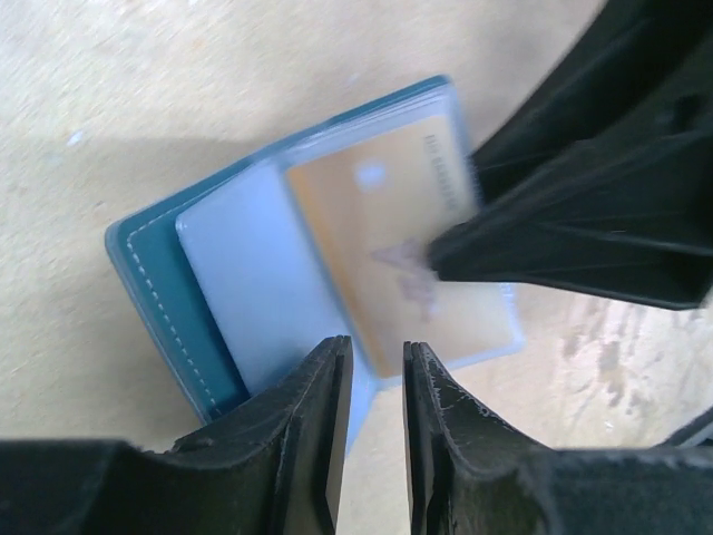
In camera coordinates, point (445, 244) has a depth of 0.147 metres.
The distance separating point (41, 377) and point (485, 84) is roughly 0.198 metres.
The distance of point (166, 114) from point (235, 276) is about 0.055 metres.
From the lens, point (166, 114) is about 0.148 metres away.
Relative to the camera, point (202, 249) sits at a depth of 0.128 metres.
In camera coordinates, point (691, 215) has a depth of 0.123 metres.
